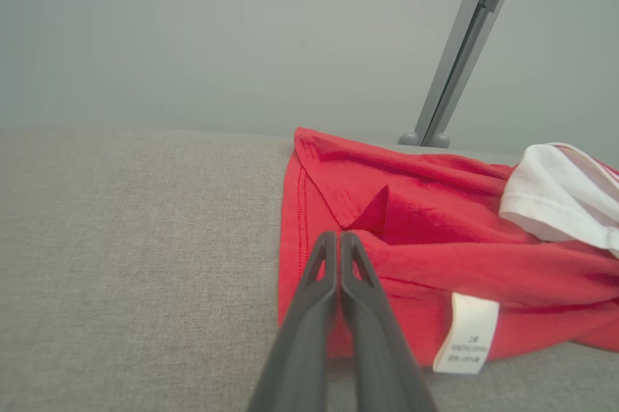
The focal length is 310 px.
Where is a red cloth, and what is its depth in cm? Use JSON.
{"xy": [400, 222], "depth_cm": 16.8}
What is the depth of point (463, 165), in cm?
26.2
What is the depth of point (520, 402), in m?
0.144
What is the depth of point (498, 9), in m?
0.479
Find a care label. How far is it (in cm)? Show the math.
Pixel: (461, 356)
Endpoints: (456, 373), (477, 298)
Size in the image = √((477 − 456)² + (373 − 298)²) = 78 px
Physical size ≈ 3.1 cm
Distance = focal length × physical size ÷ size in the image = 310 × 3.1 ÷ 78 = 12.3 cm
